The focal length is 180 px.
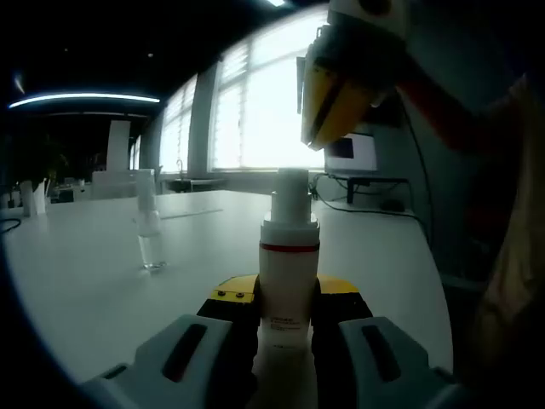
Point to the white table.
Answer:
(77,290)

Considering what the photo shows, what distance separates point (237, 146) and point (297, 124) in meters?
0.788

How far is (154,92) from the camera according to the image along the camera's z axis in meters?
2.647

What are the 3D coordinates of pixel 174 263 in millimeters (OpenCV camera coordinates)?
(-138, 84, 204)

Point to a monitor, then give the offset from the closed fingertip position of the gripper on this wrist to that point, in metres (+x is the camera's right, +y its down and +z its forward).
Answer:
(353, 148), offset (0.429, -0.345, 0.784)

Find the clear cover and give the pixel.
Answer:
(150, 228)

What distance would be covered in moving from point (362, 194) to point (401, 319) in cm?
100.0

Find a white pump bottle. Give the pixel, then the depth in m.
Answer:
(288,273), 0.083 m

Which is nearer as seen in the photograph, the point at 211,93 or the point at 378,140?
the point at 378,140

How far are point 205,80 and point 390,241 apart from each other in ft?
10.044

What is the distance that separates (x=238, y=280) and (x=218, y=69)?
289.9 cm

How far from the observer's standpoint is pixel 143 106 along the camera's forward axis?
120.75 inches

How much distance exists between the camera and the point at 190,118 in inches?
97.54

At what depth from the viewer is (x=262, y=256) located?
0.284 feet

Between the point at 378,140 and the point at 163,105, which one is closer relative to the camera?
the point at 378,140

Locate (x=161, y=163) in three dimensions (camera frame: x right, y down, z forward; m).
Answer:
(-2.607, -0.862, 3.364)

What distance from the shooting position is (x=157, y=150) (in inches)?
134.32

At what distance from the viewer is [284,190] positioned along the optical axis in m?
0.084

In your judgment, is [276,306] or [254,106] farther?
[254,106]

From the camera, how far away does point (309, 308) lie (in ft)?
0.288

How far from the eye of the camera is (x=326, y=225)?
438 mm
